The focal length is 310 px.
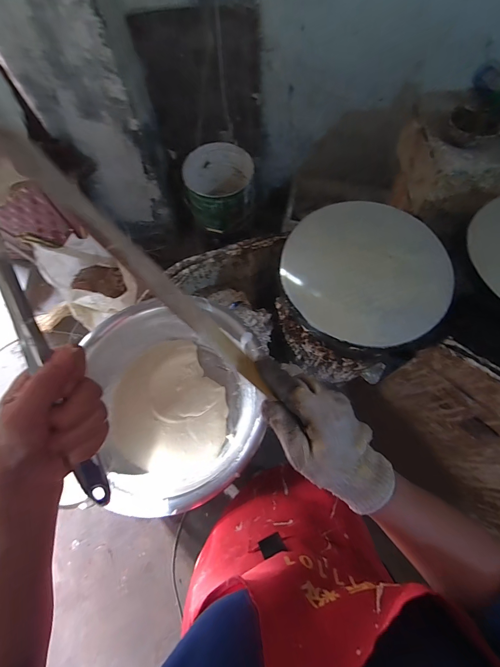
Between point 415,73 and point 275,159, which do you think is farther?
point 275,159

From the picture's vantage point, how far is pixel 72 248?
103.6cm

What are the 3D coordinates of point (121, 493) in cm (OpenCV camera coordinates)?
(-27.9, 34.6, 66.2)

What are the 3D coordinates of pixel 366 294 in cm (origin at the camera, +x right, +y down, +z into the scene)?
(26.6, -8.9, 69.7)

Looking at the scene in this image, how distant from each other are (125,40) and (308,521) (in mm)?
1524

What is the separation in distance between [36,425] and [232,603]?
0.232m

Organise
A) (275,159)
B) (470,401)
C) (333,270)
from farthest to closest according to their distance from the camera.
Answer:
(275,159)
(470,401)
(333,270)

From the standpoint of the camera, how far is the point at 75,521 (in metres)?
1.332

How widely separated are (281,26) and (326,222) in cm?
93.7

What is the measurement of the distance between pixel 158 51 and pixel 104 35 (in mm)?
336

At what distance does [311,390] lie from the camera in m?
0.296

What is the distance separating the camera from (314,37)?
45.30 inches

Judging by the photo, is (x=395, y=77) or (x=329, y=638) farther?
(x=395, y=77)

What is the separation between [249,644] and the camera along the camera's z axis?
233 millimetres

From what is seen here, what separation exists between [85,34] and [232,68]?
1.734 feet

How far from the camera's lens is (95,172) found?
139.0 centimetres

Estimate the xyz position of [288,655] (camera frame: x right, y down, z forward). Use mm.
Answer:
(28, 236, 224)

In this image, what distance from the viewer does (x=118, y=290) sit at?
1235mm

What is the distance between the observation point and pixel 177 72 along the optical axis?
1.232 m

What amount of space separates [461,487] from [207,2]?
2.016m

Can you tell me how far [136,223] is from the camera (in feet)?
5.529

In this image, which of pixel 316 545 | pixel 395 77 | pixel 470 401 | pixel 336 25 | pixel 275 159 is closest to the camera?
pixel 316 545

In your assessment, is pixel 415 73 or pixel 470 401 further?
pixel 415 73
